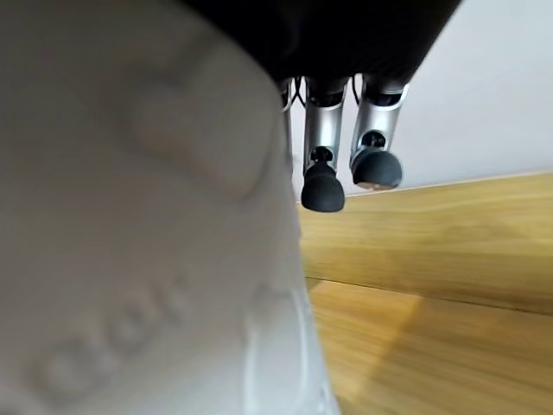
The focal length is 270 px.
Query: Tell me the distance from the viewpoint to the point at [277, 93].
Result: 0.069 m
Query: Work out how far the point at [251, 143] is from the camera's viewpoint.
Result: 0.066 m
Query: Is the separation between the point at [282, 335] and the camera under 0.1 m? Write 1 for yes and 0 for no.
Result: 1
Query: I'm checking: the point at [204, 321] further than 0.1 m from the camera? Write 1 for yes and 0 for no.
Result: 0
